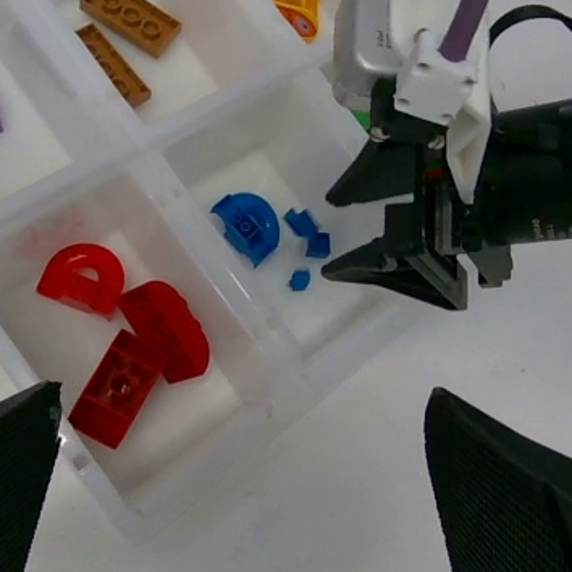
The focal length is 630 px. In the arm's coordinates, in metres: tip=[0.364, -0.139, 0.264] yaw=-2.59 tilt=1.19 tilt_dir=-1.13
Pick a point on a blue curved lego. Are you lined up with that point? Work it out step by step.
Blue curved lego: pixel (251, 220)
Going straight down, the gripper lands at: (139, 464)
Gap right in the picture ~ 0.060 m
Gap up in the picture ~ 0.159 m
Picture right, in the arm's axes = (cos(yaw), sin(yaw)) = (cos(-2.59), sin(-2.59)) = (-0.852, -0.524)
Picture up, in the arm's axes = (-sin(yaw), cos(yaw)) = (0.524, -0.852)
Move = gap right * picture right + gap up * picture up = 0.060 * (-0.852, -0.524) + 0.159 * (0.524, -0.852) = (0.032, -0.167) m
Target = tip + move = (0.364, -0.139) + (0.032, -0.167) = (0.396, -0.306) m
Distance to move = sqrt(0.032**2 + (-0.167)**2) = 0.170 m
Lined up (within 0.02 m)? 0.170 >= 0.02, so no
